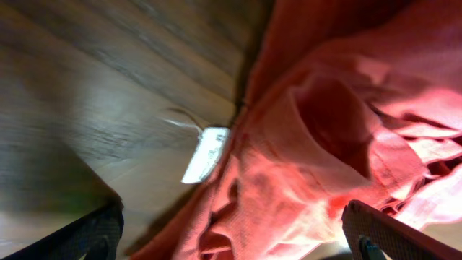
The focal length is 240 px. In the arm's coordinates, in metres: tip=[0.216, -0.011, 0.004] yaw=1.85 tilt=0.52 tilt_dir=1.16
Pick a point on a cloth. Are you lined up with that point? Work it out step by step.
Cloth: pixel (351, 58)
Where the gripper would land: (230, 213)
Offset right in the image ≈ 0.038 m
Offset up in the image ≈ 0.059 m
Image right, in the arm's axes = (cos(yaw), sin(yaw)) = (cos(1.85), sin(1.85)) = (-0.276, 0.961)
Image up, in the arm's axes = (-sin(yaw), cos(yaw)) = (-0.961, -0.276)
Move = offset right · image right + offset up · image up = 0.038 · (-0.276, 0.961) + 0.059 · (-0.961, -0.276) = (-0.067, 0.020) m
New position = tip + move = (0.216, -0.011) + (-0.067, 0.020) = (0.149, 0.009) m
Distance to move = √((-0.067)² + 0.020²) = 0.070 m
Lined up (within 0.02 m)? 0.070 ≥ 0.02, so no
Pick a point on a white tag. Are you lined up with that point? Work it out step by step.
White tag: pixel (209, 149)
Where the gripper would land: (230, 213)
Offset right in the image ≈ 0.000 m
Offset up in the image ≈ 0.018 m
Image right, in the arm's axes = (cos(yaw), sin(yaw)) = (cos(1.85), sin(1.85)) = (-0.276, 0.961)
Image up, in the arm's axes = (-sin(yaw), cos(yaw)) = (-0.961, -0.276)
Move = offset right · image right + offset up · image up = 0.000 · (-0.276, 0.961) + 0.018 · (-0.961, -0.276) = (-0.017, -0.005) m
New position = tip + move = (0.216, -0.011) + (-0.017, -0.005) = (0.199, -0.016) m
Distance to move = √((-0.017)² + (-0.005)²) = 0.018 m
Lined up (within 0.02 m)? 0.018 < 0.02, so yes
